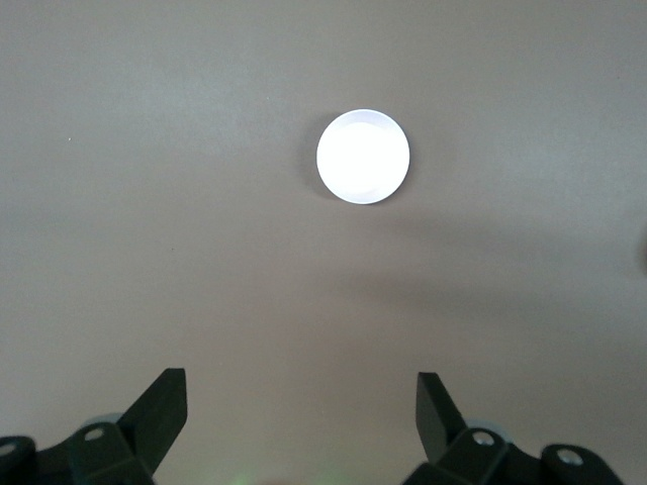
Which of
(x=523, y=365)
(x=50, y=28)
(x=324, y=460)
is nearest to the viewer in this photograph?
(x=50, y=28)

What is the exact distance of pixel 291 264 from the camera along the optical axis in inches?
23.08

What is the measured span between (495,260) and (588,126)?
0.220 metres

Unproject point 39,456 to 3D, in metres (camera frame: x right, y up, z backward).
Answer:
(-0.078, -0.057, -0.105)

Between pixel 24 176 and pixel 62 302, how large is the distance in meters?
0.197

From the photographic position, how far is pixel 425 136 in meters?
0.544

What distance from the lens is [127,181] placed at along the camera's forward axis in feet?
1.856

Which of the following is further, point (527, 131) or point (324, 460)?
point (324, 460)

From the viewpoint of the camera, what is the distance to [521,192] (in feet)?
1.825

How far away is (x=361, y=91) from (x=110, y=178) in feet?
1.246

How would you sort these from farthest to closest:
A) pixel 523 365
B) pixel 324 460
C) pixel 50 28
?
pixel 324 460 → pixel 523 365 → pixel 50 28

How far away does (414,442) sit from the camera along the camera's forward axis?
646 millimetres

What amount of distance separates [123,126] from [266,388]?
449 millimetres

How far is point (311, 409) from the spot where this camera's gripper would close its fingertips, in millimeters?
516

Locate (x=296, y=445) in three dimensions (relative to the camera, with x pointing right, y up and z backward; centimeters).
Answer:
(-5.0, -33.2, -65.3)

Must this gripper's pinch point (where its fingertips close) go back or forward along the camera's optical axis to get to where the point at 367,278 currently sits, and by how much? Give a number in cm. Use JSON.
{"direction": "forward", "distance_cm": 42.4}

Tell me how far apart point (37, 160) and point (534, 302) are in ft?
2.503

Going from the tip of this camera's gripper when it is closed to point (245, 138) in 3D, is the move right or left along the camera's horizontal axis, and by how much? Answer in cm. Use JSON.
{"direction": "left", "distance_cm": 10.4}

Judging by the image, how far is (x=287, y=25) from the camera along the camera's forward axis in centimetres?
51.7

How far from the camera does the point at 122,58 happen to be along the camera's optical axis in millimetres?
530

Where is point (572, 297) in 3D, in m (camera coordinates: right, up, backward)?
(0.372, -0.077, -0.587)

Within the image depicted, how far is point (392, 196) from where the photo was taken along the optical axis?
1.847ft

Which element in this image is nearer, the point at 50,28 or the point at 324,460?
the point at 50,28

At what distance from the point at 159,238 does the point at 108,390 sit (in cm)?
27.6

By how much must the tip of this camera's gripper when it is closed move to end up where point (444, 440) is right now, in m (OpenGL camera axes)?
(0.045, 0.005, 0.049)

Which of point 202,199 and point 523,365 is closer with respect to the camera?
point 202,199

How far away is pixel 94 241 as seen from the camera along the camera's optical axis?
58.6cm
